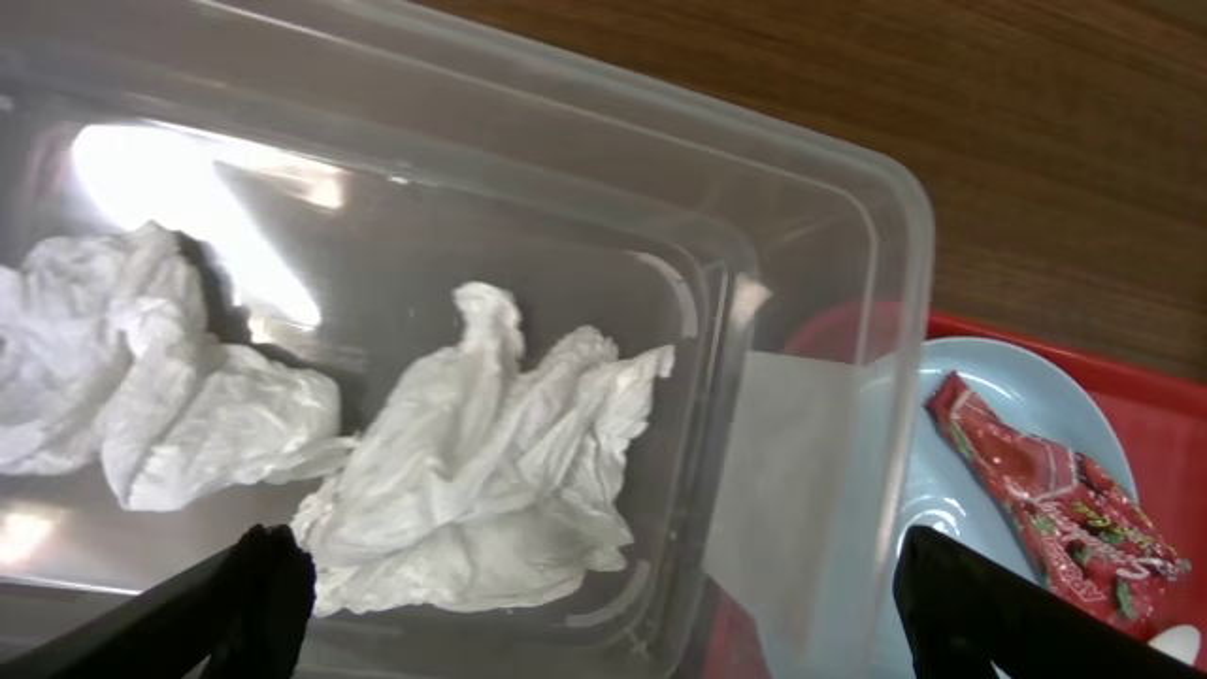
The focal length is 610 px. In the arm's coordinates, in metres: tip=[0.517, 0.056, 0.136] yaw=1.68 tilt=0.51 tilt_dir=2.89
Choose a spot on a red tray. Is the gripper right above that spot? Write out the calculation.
Red tray: pixel (1155, 404)
Spot straight below the gripper: (538, 452)
Offset right in the picture ≈ 0.303 m
Offset up in the picture ≈ 0.011 m
Picture right, in the arm's axes = (cos(yaw), sin(yaw)) = (cos(1.68), sin(1.68)) = (-0.109, 0.994)
Picture up, in the arm's axes = (-sin(yaw), cos(yaw)) = (-0.994, -0.109)
Move = offset right · picture right + offset up · picture up = 0.303 · (-0.109, 0.994) + 0.011 · (-0.994, -0.109) = (-0.044, 0.300) m
Goal = tip + move = (0.517, 0.056) + (-0.044, 0.300) = (0.473, 0.356) m
Length of the move = √((-0.044)² + 0.300²) = 0.303 m
Lined up (within 0.02 m)? 0.303 ≥ 0.02, so no
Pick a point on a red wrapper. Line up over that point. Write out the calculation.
Red wrapper: pixel (1104, 559)
Spot straight below the gripper: (538, 452)
Offset right in the picture ≈ 0.250 m
Offset up in the picture ≈ -0.055 m
Picture right, in the arm's axes = (cos(yaw), sin(yaw)) = (cos(1.68), sin(1.68)) = (-0.109, 0.994)
Picture up, in the arm's axes = (-sin(yaw), cos(yaw)) = (-0.994, -0.109)
Move = offset right · picture right + offset up · picture up = 0.250 · (-0.109, 0.994) + (-0.055) · (-0.994, -0.109) = (0.027, 0.254) m
Goal = tip + move = (0.517, 0.056) + (0.027, 0.254) = (0.544, 0.310) m
Length of the move = √(0.027² + 0.254²) = 0.255 m
Lined up to begin with (within 0.02 m)? 0.255 ≥ 0.02, so no
